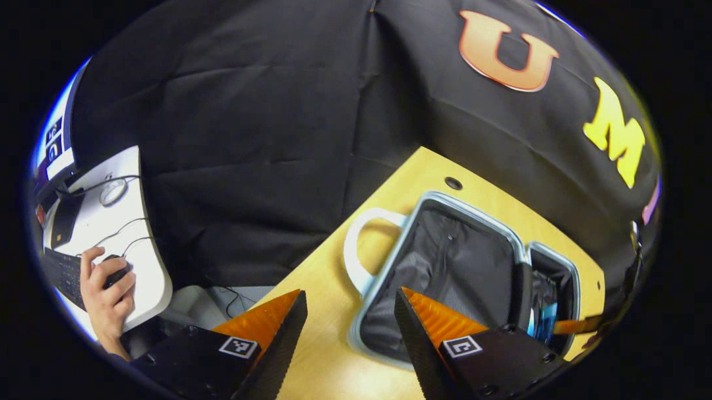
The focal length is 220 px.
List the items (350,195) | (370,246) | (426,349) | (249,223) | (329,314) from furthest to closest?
(350,195) → (249,223) → (370,246) → (329,314) → (426,349)

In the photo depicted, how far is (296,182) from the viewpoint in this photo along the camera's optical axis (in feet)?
2.166

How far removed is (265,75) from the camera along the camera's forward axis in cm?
41.4

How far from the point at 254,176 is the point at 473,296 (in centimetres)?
62.1

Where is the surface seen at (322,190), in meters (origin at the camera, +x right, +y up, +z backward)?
(-0.118, 0.037, -0.726)

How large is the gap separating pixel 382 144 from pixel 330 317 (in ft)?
1.995

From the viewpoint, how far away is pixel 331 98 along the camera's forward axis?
1.780 ft

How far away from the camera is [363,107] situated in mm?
601

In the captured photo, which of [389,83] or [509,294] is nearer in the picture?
[509,294]

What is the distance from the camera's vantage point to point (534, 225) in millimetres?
436

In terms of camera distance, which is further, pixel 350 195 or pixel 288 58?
pixel 350 195

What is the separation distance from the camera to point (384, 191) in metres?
0.418

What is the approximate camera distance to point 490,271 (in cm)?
24.8

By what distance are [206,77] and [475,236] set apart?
2.313 feet

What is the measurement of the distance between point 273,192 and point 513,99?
0.785m

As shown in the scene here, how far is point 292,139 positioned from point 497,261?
592mm

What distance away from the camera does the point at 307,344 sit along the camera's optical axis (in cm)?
16.9

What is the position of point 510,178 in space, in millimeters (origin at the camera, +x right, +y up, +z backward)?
(469, 81, -514)

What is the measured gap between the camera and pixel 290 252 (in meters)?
0.781

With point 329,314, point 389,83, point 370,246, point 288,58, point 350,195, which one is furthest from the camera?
point 350,195

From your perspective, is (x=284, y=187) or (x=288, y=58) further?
(x=284, y=187)

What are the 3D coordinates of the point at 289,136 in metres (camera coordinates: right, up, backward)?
(-0.190, 0.209, -0.558)

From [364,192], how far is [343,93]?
0.403 metres
